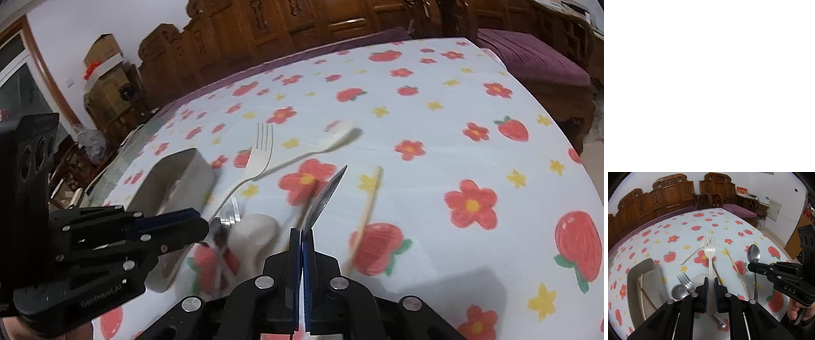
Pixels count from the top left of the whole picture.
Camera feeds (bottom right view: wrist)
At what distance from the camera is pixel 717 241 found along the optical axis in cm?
30.9

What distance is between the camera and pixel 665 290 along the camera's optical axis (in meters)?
0.172

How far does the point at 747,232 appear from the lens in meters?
0.364

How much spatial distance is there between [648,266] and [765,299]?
0.366 meters

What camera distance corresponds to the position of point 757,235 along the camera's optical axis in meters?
0.357

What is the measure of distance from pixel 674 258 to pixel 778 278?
28.1cm

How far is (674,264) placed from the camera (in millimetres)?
235

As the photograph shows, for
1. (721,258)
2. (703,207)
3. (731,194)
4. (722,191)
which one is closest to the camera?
(721,258)

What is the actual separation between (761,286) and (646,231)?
69.4 centimetres

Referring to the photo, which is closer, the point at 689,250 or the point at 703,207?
the point at 689,250

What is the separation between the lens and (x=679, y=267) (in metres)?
0.232

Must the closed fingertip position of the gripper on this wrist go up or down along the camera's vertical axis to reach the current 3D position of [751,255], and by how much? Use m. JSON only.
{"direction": "up", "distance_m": 0.043}

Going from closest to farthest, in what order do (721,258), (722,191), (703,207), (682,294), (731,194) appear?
(682,294), (721,258), (703,207), (722,191), (731,194)

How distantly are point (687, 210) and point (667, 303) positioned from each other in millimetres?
1073

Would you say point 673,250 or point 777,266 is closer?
point 777,266

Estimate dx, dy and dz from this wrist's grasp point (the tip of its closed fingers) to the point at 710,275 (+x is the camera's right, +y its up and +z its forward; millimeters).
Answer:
(-2, 7, 8)

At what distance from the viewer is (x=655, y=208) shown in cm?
75.0

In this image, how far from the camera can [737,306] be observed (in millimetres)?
61

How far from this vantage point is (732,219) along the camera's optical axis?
458mm

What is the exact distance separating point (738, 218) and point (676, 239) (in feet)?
1.415

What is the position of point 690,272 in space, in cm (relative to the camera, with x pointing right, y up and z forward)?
(-6.1, -3.6, 22.2)

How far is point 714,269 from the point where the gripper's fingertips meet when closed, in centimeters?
10.0

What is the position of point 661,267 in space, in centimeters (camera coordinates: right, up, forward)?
(-16.8, -2.6, 22.7)

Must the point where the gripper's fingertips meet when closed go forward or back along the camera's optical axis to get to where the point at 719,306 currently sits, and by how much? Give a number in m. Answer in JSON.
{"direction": "back", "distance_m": 0.063}

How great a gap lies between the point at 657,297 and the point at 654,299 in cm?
1.2

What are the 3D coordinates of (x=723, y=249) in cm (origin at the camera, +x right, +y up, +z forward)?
(4.4, 3.6, 28.0)

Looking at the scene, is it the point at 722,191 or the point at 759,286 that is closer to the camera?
the point at 759,286
